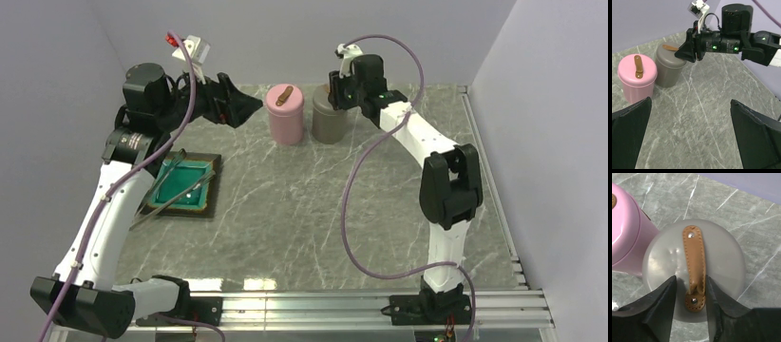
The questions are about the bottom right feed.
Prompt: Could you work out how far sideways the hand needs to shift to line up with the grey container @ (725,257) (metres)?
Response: Looks like 0.034 m to the right.

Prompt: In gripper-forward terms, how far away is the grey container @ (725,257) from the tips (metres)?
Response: Around 0.020 m to go.

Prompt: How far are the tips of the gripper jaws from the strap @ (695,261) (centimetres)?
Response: That's about 1.8 cm.

